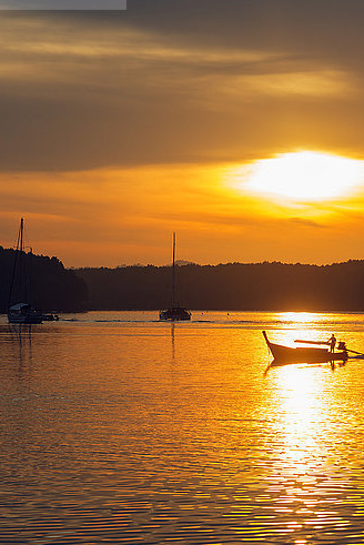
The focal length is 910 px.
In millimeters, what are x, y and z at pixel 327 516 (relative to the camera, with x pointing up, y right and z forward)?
(-5588, 3339, 20905)

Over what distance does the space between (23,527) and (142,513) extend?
2.94 meters

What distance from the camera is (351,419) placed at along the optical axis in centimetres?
4069

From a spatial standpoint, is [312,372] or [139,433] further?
[312,372]

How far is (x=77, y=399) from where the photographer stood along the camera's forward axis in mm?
49804

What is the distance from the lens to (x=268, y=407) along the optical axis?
148ft

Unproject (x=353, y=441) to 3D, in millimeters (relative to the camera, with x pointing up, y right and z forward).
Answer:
(-6165, 6262, 33339)

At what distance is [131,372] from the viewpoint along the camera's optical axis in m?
71.5

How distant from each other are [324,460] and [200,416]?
13213 mm

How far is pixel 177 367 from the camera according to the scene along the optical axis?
7748 centimetres

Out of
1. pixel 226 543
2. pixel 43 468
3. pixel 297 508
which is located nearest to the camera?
pixel 226 543

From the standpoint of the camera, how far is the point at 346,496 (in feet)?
76.0

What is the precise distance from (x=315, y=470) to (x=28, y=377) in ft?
134

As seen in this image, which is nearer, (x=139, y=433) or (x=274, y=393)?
(x=139, y=433)

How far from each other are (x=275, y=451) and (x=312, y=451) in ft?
4.02

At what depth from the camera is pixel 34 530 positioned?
19285 mm

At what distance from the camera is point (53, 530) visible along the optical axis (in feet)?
63.2

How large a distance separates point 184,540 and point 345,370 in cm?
6131

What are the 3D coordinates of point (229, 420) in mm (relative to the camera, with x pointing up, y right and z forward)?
(-6505, 2077, 40182)

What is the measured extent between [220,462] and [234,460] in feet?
1.88

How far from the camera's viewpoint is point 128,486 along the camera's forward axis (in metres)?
24.4

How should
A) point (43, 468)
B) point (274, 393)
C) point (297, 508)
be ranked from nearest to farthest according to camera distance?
point (297, 508), point (43, 468), point (274, 393)

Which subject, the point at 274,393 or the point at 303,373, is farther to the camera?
the point at 303,373
